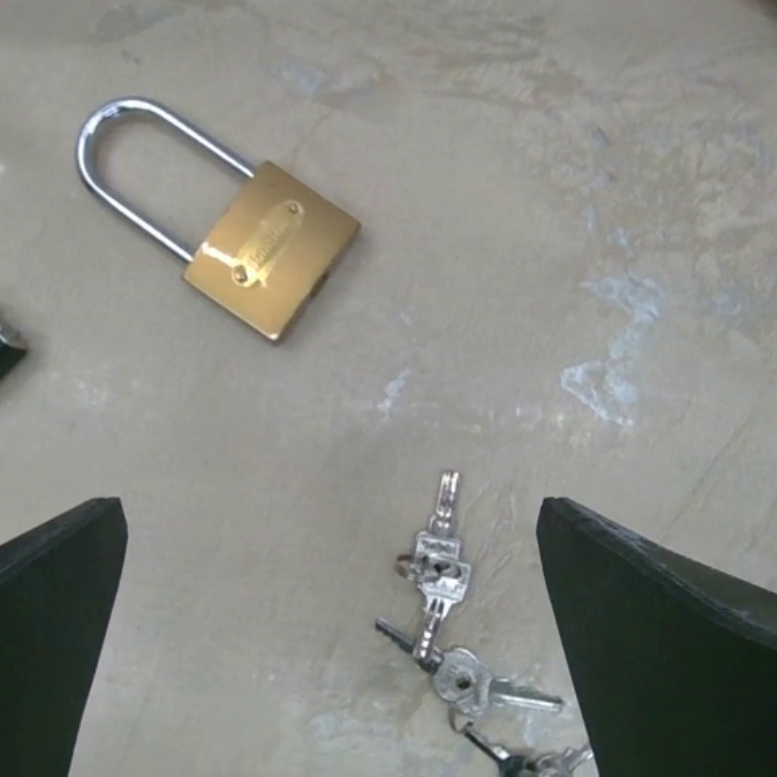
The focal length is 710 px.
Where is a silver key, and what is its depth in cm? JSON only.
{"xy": [434, 567], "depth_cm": 26.8}
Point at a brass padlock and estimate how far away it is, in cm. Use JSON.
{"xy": [263, 259], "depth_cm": 26.3}
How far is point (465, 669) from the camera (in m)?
0.27
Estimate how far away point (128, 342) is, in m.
0.28
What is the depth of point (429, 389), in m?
0.27
